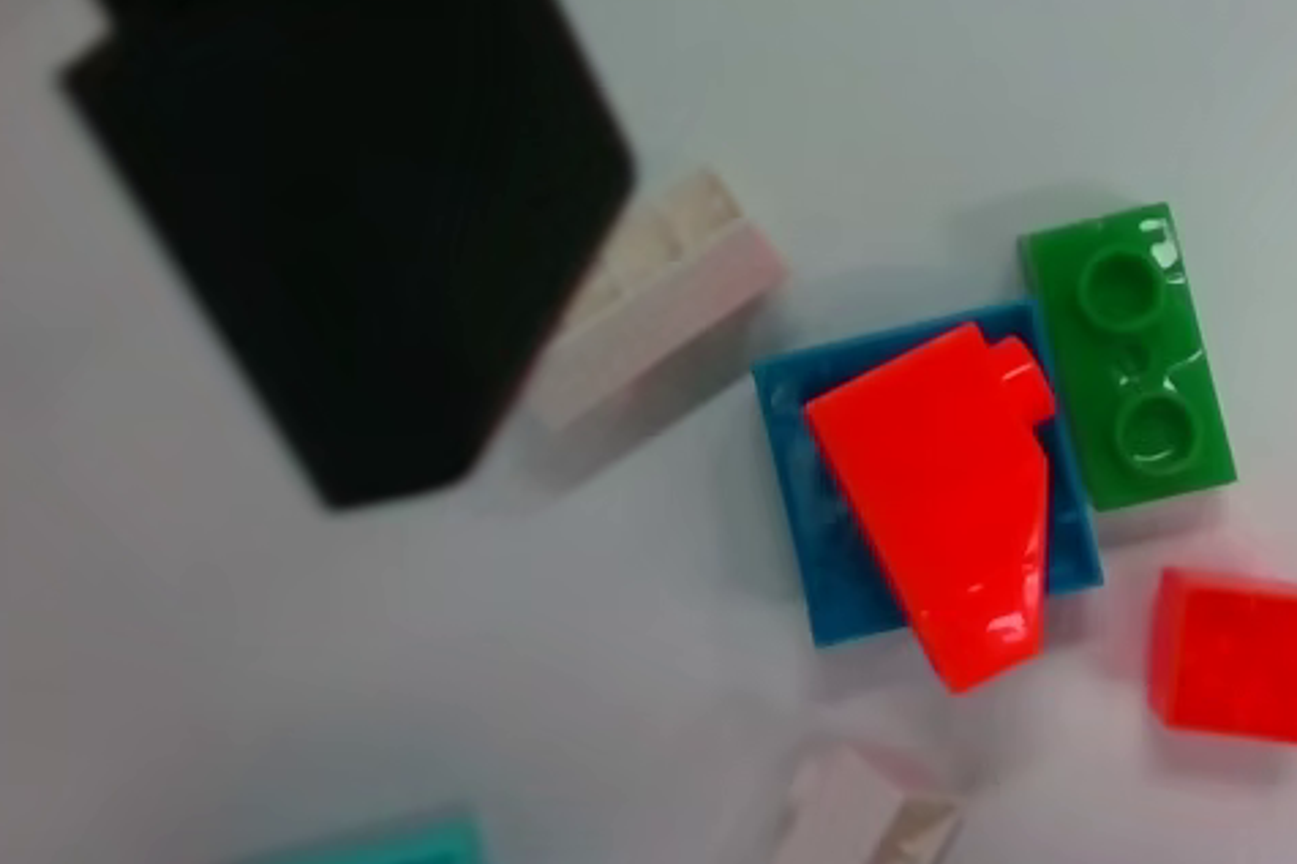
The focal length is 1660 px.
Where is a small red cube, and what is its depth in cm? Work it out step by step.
Location: (1238, 658)
Opposite edges: (1228, 736), (1245, 578)
Span in the image = sqrt((1245 - 1228)^2 + (736 - 578)^2) = 159 px
Actual span: about 1.7 cm
Depth = focal length * actual span / span in the image = 1660 * 1.7 / 159 = 17.7 cm
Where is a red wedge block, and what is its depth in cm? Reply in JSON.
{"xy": [949, 500], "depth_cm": 16.4}
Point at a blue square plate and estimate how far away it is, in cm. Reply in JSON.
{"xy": [802, 494], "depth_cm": 18.1}
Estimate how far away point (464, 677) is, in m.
0.192
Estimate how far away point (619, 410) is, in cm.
19.2
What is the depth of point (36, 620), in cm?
19.5
